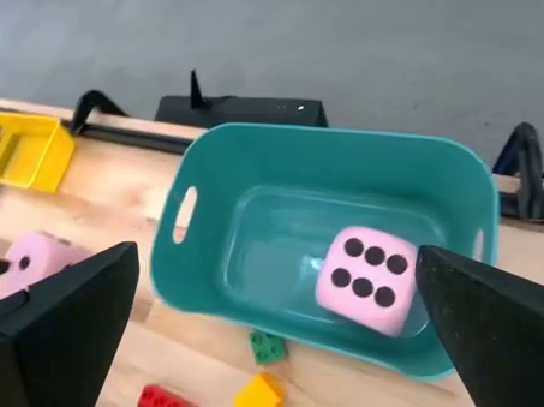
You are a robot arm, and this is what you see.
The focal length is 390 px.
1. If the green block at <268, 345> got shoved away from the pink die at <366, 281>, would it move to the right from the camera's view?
no
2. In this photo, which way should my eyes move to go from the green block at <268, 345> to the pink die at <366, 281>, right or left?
right
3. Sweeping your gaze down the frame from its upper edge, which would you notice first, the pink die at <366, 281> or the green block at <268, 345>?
the pink die
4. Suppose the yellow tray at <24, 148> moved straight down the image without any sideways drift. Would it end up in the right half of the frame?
no
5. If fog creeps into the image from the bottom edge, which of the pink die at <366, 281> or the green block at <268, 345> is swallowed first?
the green block
